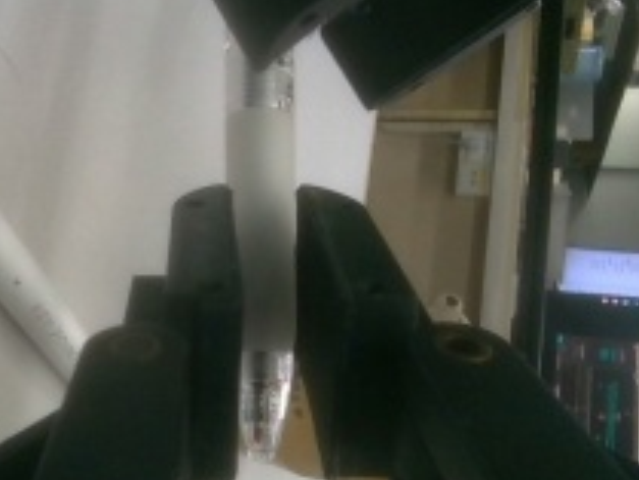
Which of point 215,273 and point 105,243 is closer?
point 215,273

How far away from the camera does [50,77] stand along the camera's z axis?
0.559ft

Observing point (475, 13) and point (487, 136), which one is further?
point (487, 136)

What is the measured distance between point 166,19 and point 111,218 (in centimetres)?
7.6

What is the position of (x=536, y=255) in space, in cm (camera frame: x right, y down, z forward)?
(38.8, 2.5, 130.2)

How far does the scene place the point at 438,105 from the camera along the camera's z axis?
1801 millimetres

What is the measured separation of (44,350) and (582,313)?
191.6cm

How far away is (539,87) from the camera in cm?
134.2

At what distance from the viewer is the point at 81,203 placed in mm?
189

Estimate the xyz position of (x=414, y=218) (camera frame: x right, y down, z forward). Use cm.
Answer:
(23.5, -5.8, 177.9)

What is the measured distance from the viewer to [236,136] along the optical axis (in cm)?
9.0

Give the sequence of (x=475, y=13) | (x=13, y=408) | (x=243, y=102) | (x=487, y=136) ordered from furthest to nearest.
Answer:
(x=487, y=136) > (x=13, y=408) > (x=475, y=13) > (x=243, y=102)

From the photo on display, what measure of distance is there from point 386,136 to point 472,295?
18.65 inches

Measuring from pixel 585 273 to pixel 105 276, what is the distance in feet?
12.677

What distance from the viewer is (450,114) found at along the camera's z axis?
1.782 meters

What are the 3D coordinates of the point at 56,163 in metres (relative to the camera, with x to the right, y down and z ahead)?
(-0.073, -0.021, 0.176)

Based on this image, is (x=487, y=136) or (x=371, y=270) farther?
(x=487, y=136)

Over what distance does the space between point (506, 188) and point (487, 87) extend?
0.282 m

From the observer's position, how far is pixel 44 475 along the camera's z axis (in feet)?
0.164

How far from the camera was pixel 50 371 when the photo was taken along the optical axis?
7.20 inches

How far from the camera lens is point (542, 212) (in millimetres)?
1302

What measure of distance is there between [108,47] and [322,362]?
15.3 centimetres

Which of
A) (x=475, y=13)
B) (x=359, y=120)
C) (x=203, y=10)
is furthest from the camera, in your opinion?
(x=359, y=120)
